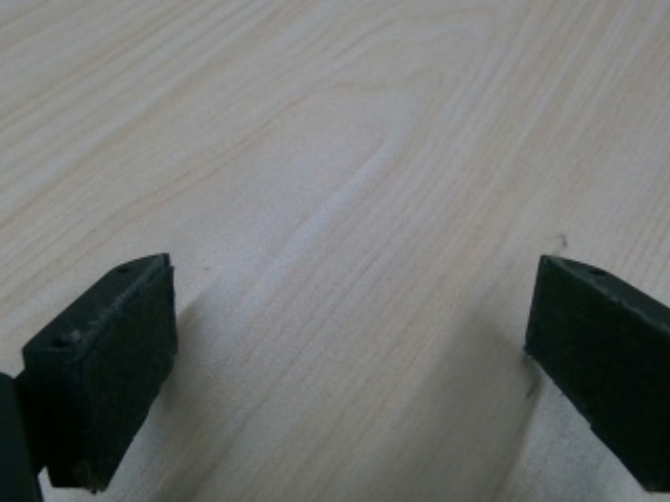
**Could you estimate how far pixel (x=327, y=166) is from the camera? In centimetres, please. Roughly is fine.**
13 centimetres

**What depth would a depth sensor at the camera report for pixel (x=392, y=65)? In centimetres, please. Roughly is fine.**
14 centimetres

**Does pixel (x=518, y=103) or pixel (x=323, y=419) sit farther from the camera?**
pixel (x=518, y=103)

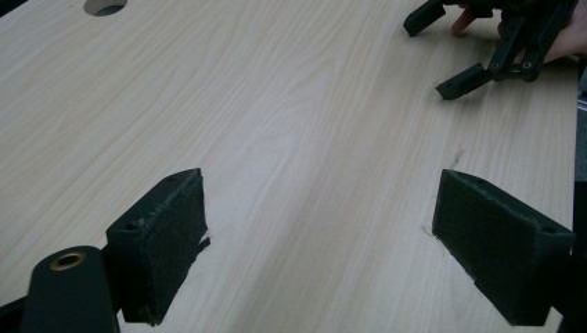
**Could you estimate how far pixel (x=259, y=124) is from the camera? In centimetres, please. Roughly is fine.**
27 centimetres

**What depth would a depth sensor at the camera report for pixel (x=327, y=129)? In centimetres, please. Roughly is fine.**
27 centimetres

**Does pixel (x=72, y=24) or pixel (x=532, y=261) sit farther from the camera?**
pixel (x=72, y=24)

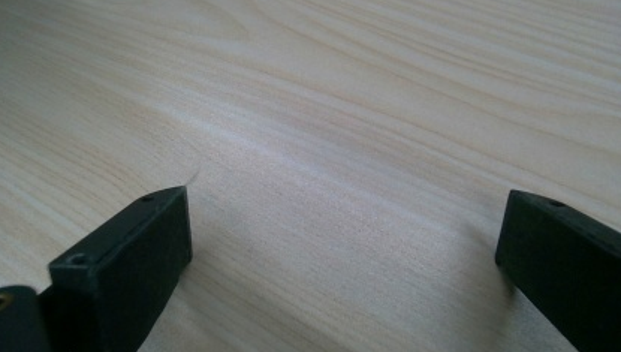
**Could you estimate how far pixel (x=234, y=66) is from the camera? In centimetres, please. Roughly is fine.**
13 centimetres

**What depth would a depth sensor at the camera report for pixel (x=561, y=255)? In centimetres, please. Roughly is fine.**
6 centimetres

**Does pixel (x=519, y=198) or pixel (x=361, y=229) sit farther from the camera?**
pixel (x=361, y=229)

